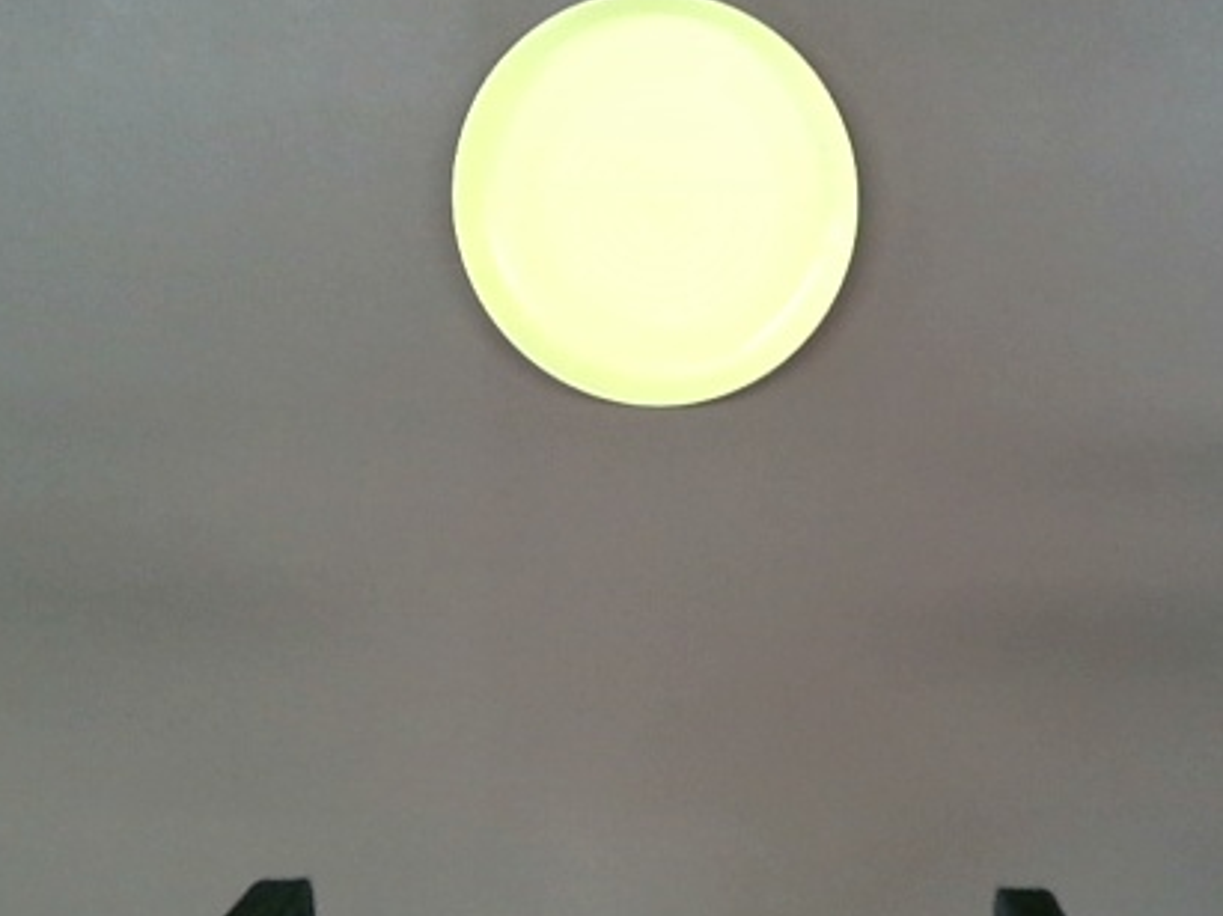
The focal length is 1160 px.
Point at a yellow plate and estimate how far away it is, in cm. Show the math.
Location: (653, 182)
Endpoints: (453, 197), (855, 197)
Size in pixels = 855 - 453 = 402 px
Actual size ~ 18.6 cm
Distance = focal length * actual size / size in pixels = 1160 * 18.6 / 402 = 53.7 cm
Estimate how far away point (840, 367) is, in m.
0.57
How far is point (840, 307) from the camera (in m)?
0.56
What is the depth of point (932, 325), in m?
0.56
